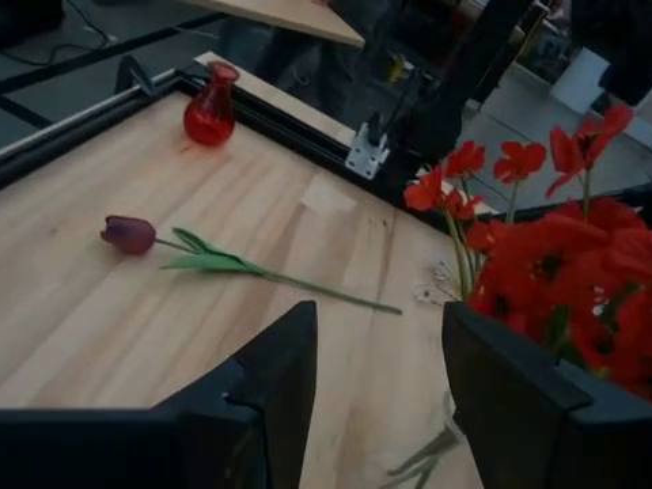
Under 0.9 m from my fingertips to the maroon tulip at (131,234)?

Yes

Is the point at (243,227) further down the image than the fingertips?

No

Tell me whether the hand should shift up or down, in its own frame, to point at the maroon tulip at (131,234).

Down

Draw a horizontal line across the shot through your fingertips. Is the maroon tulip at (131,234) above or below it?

Above

